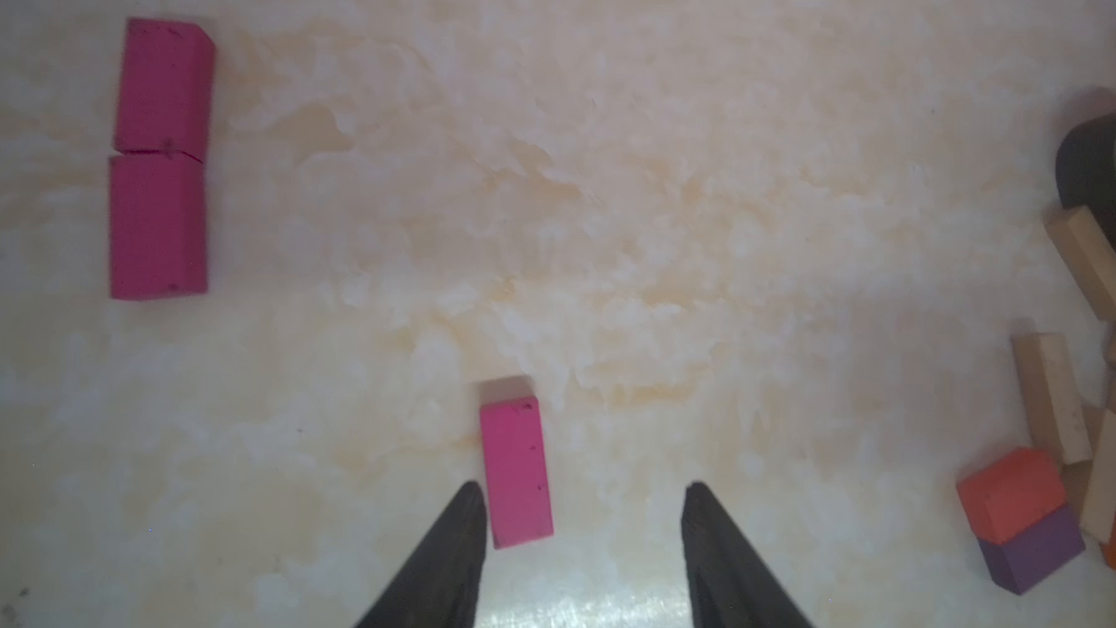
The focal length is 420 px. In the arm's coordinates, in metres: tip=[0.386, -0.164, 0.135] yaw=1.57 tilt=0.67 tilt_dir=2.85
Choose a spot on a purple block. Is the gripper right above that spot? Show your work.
Purple block: at (1049, 544)
Going straight down, the gripper lands at: (534, 417)
Offset right in the image: about 0.304 m
Offset up in the image: about -0.078 m
Image right, in the arm's axes = (cos(yaw), sin(yaw)) = (cos(1.57), sin(1.57)) = (0.001, 1.000)
Image up, in the arm's axes = (-sin(yaw), cos(yaw)) = (-1.000, 0.001)
Move = offset right * image right + offset up * image up = 0.304 * (0.001, 1.000) + (-0.078) * (-1.000, 0.001) = (0.078, 0.304) m
Goal = tip + move = (0.386, -0.164) + (0.078, 0.304) = (0.464, 0.140) m
Distance to move = sqrt(0.078^2 + 0.304^2) = 0.314 m
Lined up (within 0.02 m)? 0.314 >= 0.02, so no
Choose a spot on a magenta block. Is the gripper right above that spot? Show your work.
Magenta block: at (511, 422)
Going straight down, the gripper lands at: (534, 417)
Offset right in the image: about -0.011 m
Offset up in the image: about -0.002 m
Image right, in the arm's axes = (cos(yaw), sin(yaw)) = (cos(1.57), sin(1.57)) = (0.001, 1.000)
Image up, in the arm's axes = (-sin(yaw), cos(yaw)) = (-1.000, 0.001)
Move = offset right * image right + offset up * image up = -0.011 * (0.001, 1.000) + (-0.002) * (-1.000, 0.001) = (0.002, -0.011) m
Goal = tip + move = (0.386, -0.164) + (0.002, -0.011) = (0.388, -0.175) m
Distance to move = sqrt(0.002^2 + (-0.011)^2) = 0.011 m
Lined up (within 0.02 m)? 0.011 < 0.02, so yes
